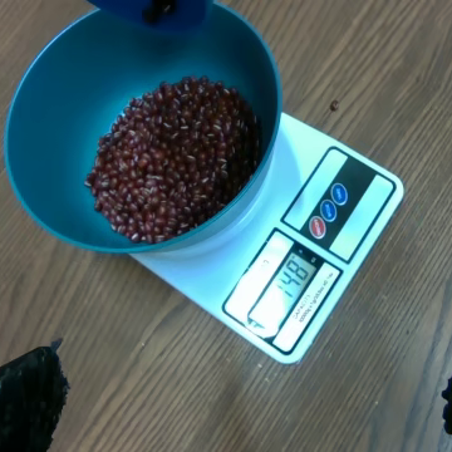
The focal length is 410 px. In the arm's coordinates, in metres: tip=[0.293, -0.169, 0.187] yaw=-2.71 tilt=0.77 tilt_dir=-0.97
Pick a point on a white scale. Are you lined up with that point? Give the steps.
White scale: pixel (344, 207)
Spot straight below the gripper: (308, 361)
Error right in the image ≈ 0.028 m
Error up in the image ≈ 0.102 m
Image right, in the arm's axes = (cos(yaw), sin(yaw)) = (cos(-2.71), sin(-2.71)) = (-0.908, -0.418)
Image up, in the arm's axes = (-sin(yaw), cos(yaw)) = (0.418, -0.908)
Move = error right · image right + error up · image up = 0.028 · (-0.908, -0.418) + 0.102 · (0.418, -0.908) = (0.017, -0.104) m
Target = tip + move = (0.293, -0.169) + (0.017, -0.104) = (0.310, -0.273) m
Distance to move = √(0.017² + (-0.104)²) = 0.105 m
Lined up (within 0.02 m)? 0.105 ≥ 0.02, so no
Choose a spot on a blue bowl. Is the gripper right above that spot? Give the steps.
Blue bowl: pixel (49, 188)
Spot straight below the gripper: (308, 361)
Error right in the image ≈ -0.153 m
Error up in the image ≈ 0.102 m
Image right, in the arm's axes = (cos(yaw), sin(yaw)) = (cos(-2.71), sin(-2.71)) = (-0.908, -0.418)
Image up, in the arm's axes = (-sin(yaw), cos(yaw)) = (0.418, -0.908)
Move = error right · image right + error up · image up = -0.153 · (-0.908, -0.418) + 0.102 · (0.418, -0.908) = (0.182, -0.029) m
Target = tip + move = (0.293, -0.169) + (0.182, -0.029) = (0.475, -0.198) m
Distance to move = √(0.182² + (-0.029)²) = 0.184 m
Lined up (within 0.02 m)? 0.184 ≥ 0.02, so no
